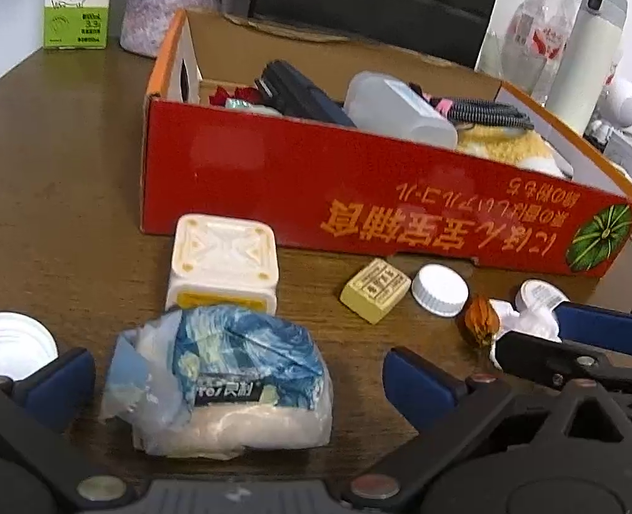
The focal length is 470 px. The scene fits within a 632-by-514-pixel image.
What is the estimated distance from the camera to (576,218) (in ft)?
0.844

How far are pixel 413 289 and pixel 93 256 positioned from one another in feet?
0.511

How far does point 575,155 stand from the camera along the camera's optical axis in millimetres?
342

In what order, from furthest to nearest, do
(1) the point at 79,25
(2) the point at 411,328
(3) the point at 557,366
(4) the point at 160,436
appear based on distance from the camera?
(1) the point at 79,25 → (2) the point at 411,328 → (3) the point at 557,366 → (4) the point at 160,436

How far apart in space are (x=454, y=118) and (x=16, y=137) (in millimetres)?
305

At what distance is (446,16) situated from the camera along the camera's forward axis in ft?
1.464

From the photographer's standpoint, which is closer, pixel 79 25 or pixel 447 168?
pixel 447 168

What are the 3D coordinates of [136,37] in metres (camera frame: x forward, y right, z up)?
(0.420, -0.180, 0.229)

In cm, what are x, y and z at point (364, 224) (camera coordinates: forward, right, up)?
(23.1, 2.4, 1.6)

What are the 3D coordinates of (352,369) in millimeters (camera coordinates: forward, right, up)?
(186, 15, -46)

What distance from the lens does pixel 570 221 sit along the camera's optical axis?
0.258 m

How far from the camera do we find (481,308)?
8.75 inches

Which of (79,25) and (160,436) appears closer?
(160,436)

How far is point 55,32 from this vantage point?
397 millimetres

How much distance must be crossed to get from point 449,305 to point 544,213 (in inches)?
3.40

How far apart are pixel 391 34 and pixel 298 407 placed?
1.442 feet

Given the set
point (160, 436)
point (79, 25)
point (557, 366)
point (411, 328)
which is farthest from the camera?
point (79, 25)

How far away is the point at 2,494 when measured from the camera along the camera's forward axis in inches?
1.89

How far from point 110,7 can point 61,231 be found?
386mm

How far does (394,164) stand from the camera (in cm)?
20.9

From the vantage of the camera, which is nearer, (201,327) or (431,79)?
(201,327)

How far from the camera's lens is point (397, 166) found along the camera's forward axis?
0.686 ft

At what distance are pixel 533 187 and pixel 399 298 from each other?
0.098 meters
